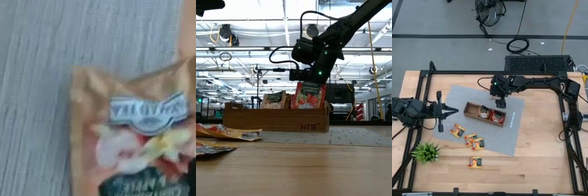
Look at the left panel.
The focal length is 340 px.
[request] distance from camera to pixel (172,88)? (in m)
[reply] ~0.157 m
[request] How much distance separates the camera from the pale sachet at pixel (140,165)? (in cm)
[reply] ~14.7 cm
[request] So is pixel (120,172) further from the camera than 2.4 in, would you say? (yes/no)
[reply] yes
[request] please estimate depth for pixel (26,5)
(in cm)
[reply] ~14.6 cm
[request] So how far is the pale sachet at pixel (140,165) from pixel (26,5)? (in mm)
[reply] ~85 mm
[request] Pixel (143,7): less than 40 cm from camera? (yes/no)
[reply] yes
